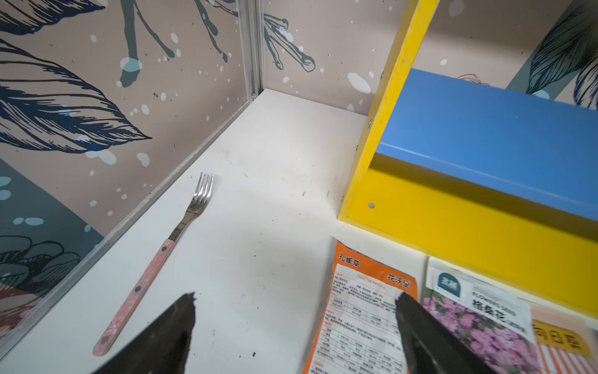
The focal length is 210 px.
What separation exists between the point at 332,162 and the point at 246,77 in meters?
0.339

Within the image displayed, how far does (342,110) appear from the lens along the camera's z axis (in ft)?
1.663

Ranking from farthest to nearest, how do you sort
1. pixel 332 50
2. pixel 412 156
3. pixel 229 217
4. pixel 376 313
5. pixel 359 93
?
pixel 359 93 > pixel 332 50 > pixel 229 217 > pixel 376 313 > pixel 412 156

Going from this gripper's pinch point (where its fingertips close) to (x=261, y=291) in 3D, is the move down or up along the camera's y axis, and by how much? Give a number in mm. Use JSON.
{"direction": "down", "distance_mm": 71}

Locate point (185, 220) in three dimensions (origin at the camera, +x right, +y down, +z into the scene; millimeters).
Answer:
(-156, 50, 298)

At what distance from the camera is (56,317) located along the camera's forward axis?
22.1 cm

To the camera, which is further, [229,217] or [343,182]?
[343,182]

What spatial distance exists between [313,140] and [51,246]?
0.412m

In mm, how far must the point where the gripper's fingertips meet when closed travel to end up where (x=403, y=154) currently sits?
169

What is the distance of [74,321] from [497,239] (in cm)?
53.2

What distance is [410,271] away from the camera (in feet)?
0.901

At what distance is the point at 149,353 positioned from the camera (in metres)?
0.066

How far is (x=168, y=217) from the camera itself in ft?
0.985

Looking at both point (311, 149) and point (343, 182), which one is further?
point (311, 149)

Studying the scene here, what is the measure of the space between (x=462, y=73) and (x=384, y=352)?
49.4 centimetres

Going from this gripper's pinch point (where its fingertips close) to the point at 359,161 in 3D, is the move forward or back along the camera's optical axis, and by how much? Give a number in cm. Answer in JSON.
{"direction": "forward", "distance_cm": 13.6}

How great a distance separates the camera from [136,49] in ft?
0.961

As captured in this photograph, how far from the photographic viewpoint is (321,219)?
1.030 ft

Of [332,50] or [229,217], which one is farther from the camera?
[332,50]

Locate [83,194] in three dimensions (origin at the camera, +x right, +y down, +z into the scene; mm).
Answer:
(-285, 15, 282)

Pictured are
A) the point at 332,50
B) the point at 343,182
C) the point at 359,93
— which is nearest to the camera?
the point at 343,182

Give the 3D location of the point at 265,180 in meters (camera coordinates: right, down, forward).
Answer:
(-0.050, -0.003, 0.354)

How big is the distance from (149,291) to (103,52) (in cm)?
27.8

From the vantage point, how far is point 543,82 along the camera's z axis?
0.393 m

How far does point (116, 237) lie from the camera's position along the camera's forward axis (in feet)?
1.085

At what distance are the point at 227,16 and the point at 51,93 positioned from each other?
33.2 centimetres

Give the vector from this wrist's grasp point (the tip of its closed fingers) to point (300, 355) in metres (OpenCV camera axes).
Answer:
(0.006, 0.114, 0.119)
